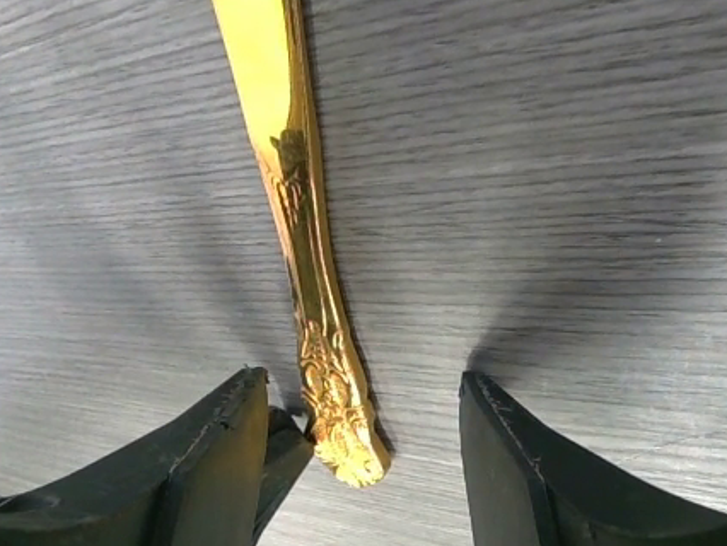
distance camera the spot at pixel column 582, row 198
No need to be exact.
=> About 4in.
Depth reading at the spot at pixel column 674, row 108? No need to be exact.
=> About 4in.
What is the Euclidean distance between the spot at pixel column 55, row 471 and the spot at pixel column 674, row 108? No need to be exact.
=> About 13in.
What's the distance to the spot at pixel column 215, row 52 from the camera position? No need to be exact.
=> About 5in.
How distant is the spot at pixel column 511, row 434 from the spot at pixel column 215, row 52? No need to be exact.
=> About 3in.
Camera-wise, the spot at pixel column 511, row 434 or the spot at pixel column 55, row 471, which is closer?
=> The spot at pixel column 511, row 434.
